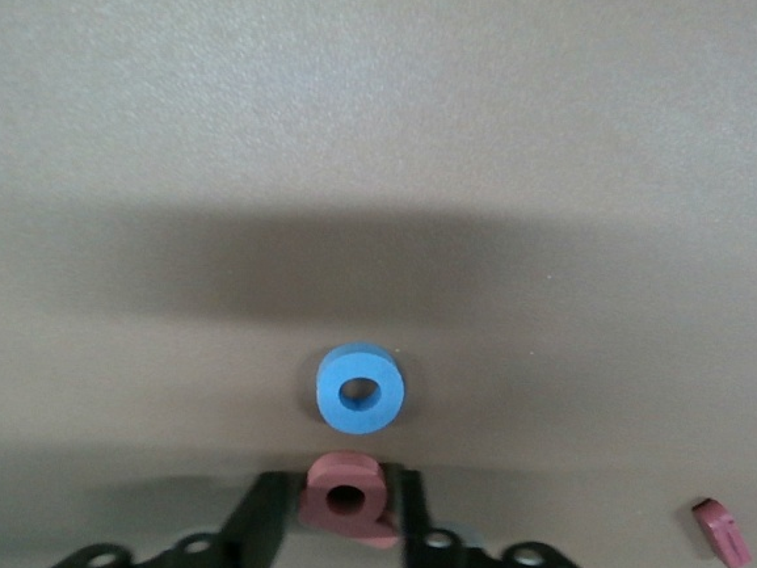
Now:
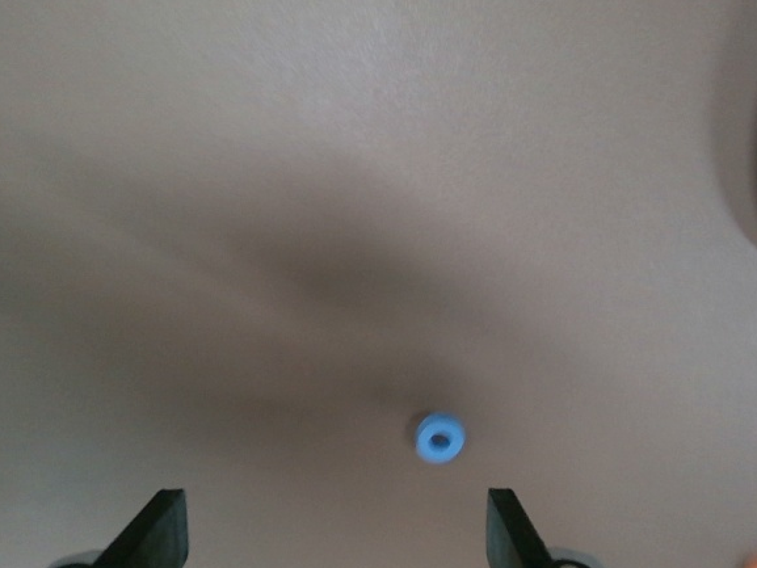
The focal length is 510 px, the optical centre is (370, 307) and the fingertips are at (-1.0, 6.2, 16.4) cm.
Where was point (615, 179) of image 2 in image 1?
out of view
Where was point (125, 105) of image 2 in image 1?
out of view
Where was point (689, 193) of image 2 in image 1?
out of view
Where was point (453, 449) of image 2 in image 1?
[385, 407]
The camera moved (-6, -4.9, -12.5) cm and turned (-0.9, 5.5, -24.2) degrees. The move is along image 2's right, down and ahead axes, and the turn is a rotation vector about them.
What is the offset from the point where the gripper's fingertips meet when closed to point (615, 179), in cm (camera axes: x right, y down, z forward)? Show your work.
In image 1: out of view, so can't triangulate
Depth by eye ~ 23.3 cm
Right of the camera = (x - centre x) * depth / focal length = (615 - 370) * 23.3 / 510 = 11.2 cm
Down from the camera = (y - centre y) * depth / focal length = (179 - 307) * 23.3 / 510 = -5.8 cm
Offset = (right, down, depth) - fingertips = (11.2, -5.8, 23.3) - (-1.0, 6.2, 16.4) = (12.2, -12.0, 6.9) cm
If I closed now, would that point be between the fingertips? no
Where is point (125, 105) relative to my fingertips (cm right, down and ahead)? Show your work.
In image 1: out of view, so can't triangulate
Depth by eye ~ 21.1 cm
Right of the camera = (x - centre x) * depth / focal length = (125 - 370) * 21.1 / 510 = -10.1 cm
Down from the camera = (y - centre y) * depth / focal length = (105 - 307) * 21.1 / 510 = -8.4 cm
Offset = (right, down, depth) - fingertips = (-10.1, -8.4, 21.1) - (-1.0, 6.2, 16.4) = (-9.1, -14.6, 4.7) cm
If I closed now, would that point be between the fingertips? no
